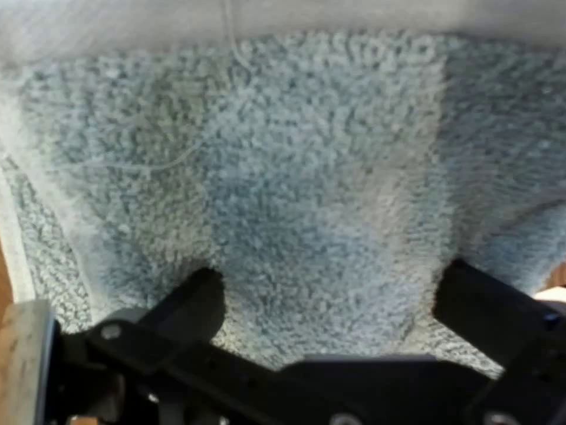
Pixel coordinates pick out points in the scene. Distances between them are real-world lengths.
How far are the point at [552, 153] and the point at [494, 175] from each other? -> roughly 15 millimeters
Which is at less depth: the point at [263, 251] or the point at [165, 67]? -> the point at [165, 67]
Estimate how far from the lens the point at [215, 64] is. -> roughly 115 millimeters
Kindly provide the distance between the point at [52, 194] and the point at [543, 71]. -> roughly 141 millimeters
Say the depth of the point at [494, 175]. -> roughly 134 millimeters
